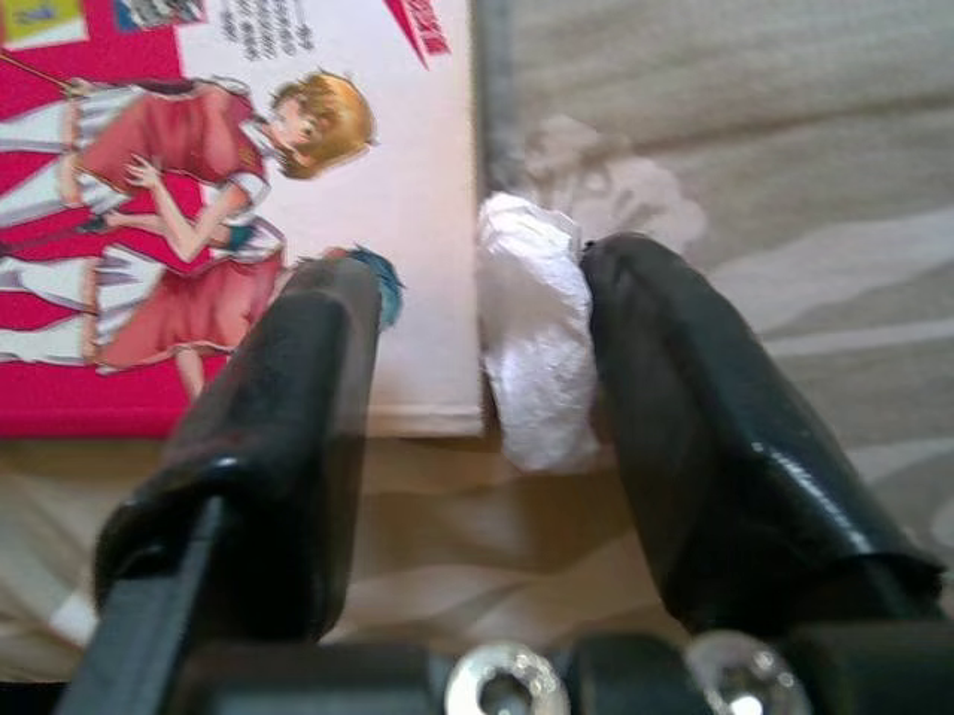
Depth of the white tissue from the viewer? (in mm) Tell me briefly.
The camera is separated from the white tissue by 106 millimeters.

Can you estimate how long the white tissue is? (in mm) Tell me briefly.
The real-world length of the white tissue comes to approximately 50 millimeters.

